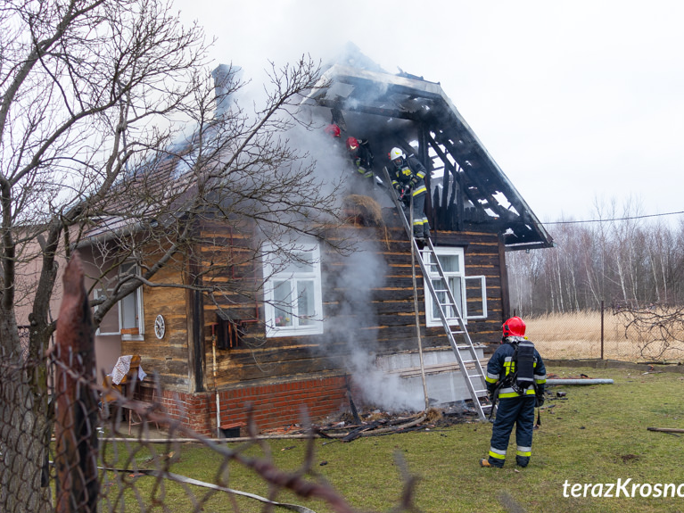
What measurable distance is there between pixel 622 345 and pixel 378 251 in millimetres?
13204

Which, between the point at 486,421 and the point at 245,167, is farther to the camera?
the point at 486,421

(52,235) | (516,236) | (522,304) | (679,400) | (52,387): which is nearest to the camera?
(52,387)

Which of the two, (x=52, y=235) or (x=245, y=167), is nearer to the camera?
(x=52, y=235)

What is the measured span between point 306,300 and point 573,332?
16.1 meters

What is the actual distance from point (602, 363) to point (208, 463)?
12.4 meters

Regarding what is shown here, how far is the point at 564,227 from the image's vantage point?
5327 cm

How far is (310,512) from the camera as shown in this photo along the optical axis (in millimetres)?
5147

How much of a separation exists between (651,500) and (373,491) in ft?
8.32

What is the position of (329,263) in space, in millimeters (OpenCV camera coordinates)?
(-215, 122, 10452)

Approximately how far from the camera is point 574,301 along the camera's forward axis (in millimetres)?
46736

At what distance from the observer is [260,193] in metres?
6.07

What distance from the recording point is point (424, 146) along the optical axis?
37.9ft

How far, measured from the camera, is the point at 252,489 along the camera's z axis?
625 centimetres

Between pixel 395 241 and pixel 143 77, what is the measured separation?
667 cm

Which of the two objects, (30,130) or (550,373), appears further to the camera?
(550,373)

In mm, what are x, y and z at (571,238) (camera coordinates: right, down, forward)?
(19110, -1490, 50647)

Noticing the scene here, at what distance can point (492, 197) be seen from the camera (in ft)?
41.8

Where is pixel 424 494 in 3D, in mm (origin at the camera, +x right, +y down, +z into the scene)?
(791, 2294, 5847)

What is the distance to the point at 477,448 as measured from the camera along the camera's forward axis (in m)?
7.69

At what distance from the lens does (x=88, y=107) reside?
556 cm

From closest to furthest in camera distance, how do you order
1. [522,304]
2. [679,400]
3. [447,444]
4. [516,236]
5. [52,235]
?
[52,235], [447,444], [679,400], [516,236], [522,304]

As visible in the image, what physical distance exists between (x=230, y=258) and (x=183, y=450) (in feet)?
9.96
